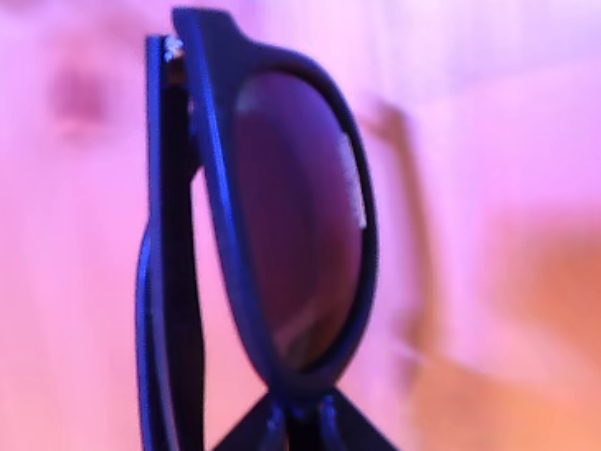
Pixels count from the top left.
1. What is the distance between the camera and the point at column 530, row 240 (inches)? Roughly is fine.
Its depth is about 7 in.
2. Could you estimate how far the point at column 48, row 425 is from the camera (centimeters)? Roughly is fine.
The point at column 48, row 425 sits about 26 cm away.
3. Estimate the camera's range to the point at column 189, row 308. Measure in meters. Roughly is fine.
Its depth is about 0.12 m.
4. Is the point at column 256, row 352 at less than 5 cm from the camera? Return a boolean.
false
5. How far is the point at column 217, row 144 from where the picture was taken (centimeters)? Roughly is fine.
I'd say 10 cm.
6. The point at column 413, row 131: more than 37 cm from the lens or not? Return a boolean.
false
